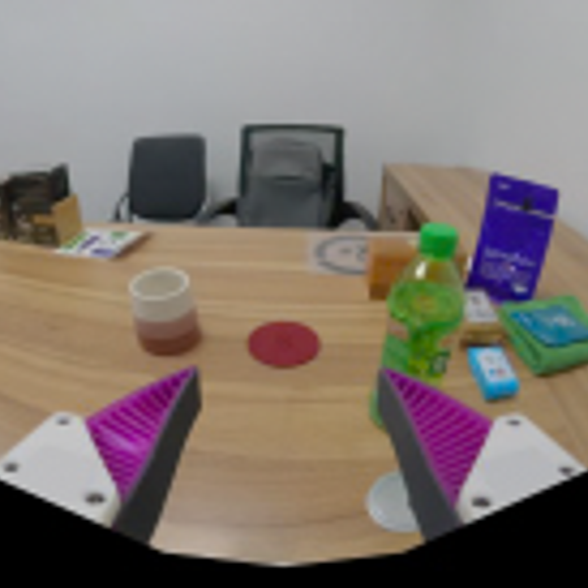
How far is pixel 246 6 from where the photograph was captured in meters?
1.350

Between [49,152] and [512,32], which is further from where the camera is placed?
[49,152]

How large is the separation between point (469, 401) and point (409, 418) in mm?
314

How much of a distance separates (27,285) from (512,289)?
804mm

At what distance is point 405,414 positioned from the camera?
0.370ft

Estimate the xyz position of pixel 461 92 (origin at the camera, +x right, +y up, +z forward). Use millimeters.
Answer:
(812, 917, 1460)

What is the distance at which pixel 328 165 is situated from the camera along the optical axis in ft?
4.352

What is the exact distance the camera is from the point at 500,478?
2.77 inches

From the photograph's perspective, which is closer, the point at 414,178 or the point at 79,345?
the point at 79,345

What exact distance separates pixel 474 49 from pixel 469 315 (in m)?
1.459

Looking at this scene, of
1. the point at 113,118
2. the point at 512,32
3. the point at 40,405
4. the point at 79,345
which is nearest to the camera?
the point at 40,405

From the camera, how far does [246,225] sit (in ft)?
4.346

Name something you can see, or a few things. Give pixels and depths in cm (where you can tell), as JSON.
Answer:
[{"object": "clear cup", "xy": [165, 306]}, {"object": "green-tinted bottle", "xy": [431, 306], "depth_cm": 25.7}, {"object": "purple box", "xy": [512, 242], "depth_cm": 49.3}, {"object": "red coaster", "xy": [285, 341], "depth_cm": 46.6}, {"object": "wooden worktop", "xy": [19, 328], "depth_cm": 44.0}]

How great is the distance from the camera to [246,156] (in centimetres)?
138.9

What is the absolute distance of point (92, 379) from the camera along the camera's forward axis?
1.258ft

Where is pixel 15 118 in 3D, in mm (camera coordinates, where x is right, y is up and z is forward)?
(-1691, 962, 1587)

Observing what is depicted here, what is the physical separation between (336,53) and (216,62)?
57.7 centimetres

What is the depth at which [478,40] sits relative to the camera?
1.187 m
